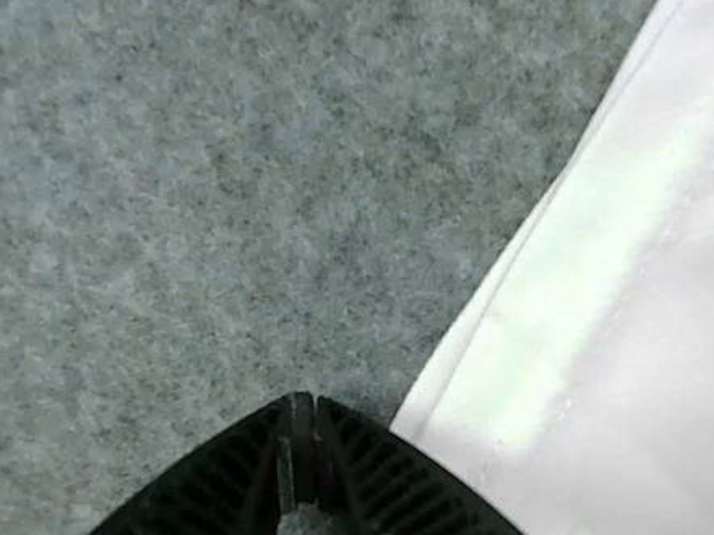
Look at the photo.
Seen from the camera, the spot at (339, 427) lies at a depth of 12 cm.
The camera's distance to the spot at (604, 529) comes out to 12 cm.
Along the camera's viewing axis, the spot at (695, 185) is 12 cm out.
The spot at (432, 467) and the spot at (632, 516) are 4 cm apart.
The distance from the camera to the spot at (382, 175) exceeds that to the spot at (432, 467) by 2 cm.
